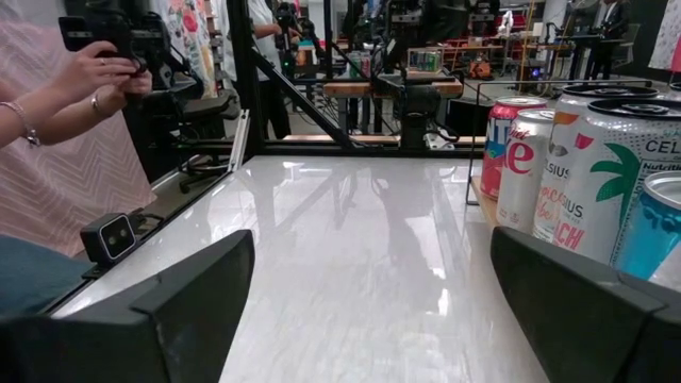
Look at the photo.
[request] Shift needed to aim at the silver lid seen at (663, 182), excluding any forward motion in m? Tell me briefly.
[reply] 0.131 m to the right and 0.007 m up, then it's aligned.
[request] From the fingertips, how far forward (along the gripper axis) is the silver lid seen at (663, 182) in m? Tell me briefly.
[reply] Estimated 0.046 m.
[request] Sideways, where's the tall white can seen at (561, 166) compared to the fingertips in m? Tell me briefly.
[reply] 0.153 m to the right, approximately.
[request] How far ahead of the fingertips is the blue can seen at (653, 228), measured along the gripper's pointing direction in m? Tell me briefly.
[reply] That'd be 0.028 m.
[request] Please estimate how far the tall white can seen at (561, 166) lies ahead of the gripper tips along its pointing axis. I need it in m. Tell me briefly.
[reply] 0.148 m or so.
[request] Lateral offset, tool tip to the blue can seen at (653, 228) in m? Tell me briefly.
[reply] From here, 0.116 m to the right.
